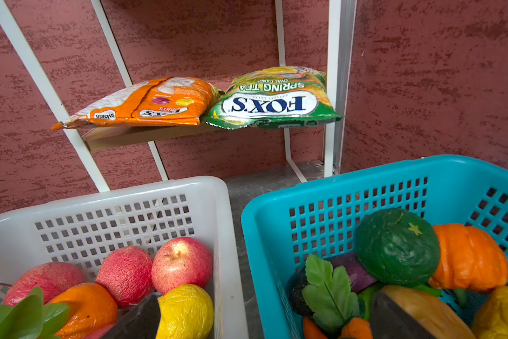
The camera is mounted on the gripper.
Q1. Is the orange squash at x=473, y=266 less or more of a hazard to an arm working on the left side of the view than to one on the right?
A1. Less

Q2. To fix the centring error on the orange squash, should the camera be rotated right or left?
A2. Right

